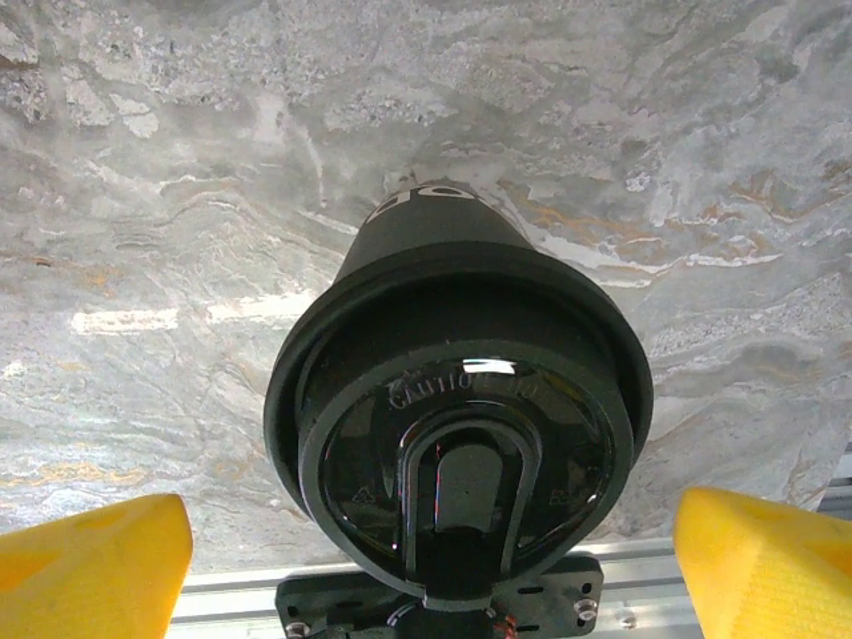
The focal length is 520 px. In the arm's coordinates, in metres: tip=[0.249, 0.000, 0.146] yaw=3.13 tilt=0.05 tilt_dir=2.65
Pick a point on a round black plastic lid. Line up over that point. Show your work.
Round black plastic lid: at (459, 439)
Where the gripper would land: (431, 486)
Gap right in the picture ≈ 0.005 m
Gap up in the picture ≈ 0.011 m
Picture right, in the arm's axes = (cos(yaw), sin(yaw)) = (cos(3.13), sin(3.13)) = (-1.000, 0.012)
Picture up, in the arm's axes = (-sin(yaw), cos(yaw)) = (-0.012, -1.000)
Move = gap right × picture right + gap up × picture up = 0.005 × (-1.000, 0.012) + 0.011 × (-0.012, -1.000) = (-0.005, -0.011) m
Goal = tip + move = (0.249, 0.000) + (-0.005, -0.011) = (0.244, -0.011) m
Length of the move = √((-0.005)² + (-0.011)²) = 0.012 m
Lined up already (within 0.02 m)? 0.012 < 0.02, so yes
